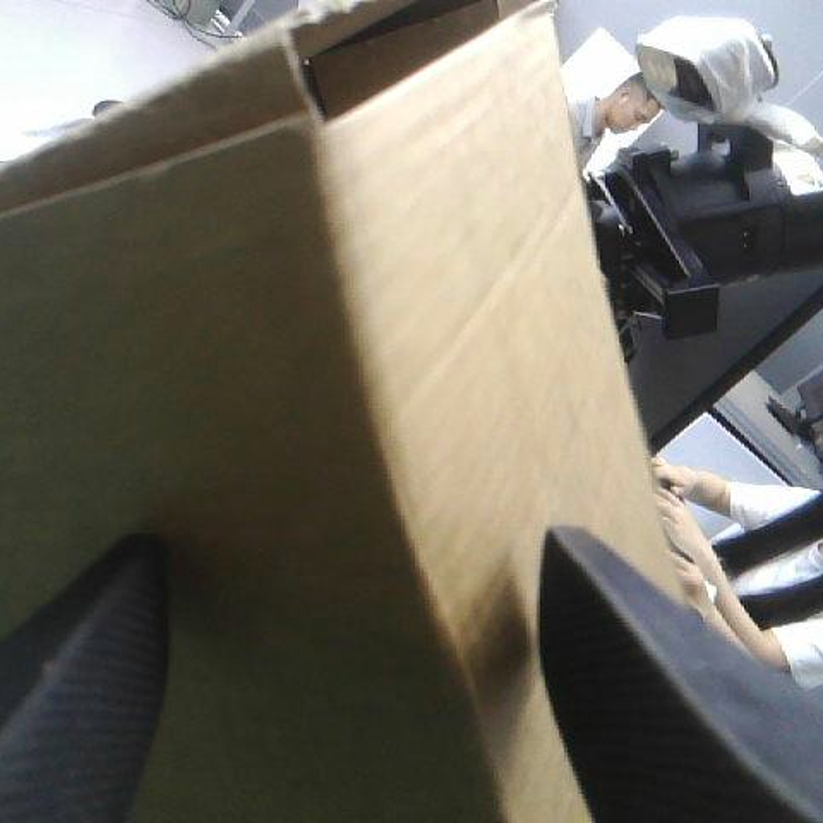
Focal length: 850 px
vertical distance from gripper axis to the box seen at (321, 342) (gripper frame)? Round it. -> 0.04 m up.
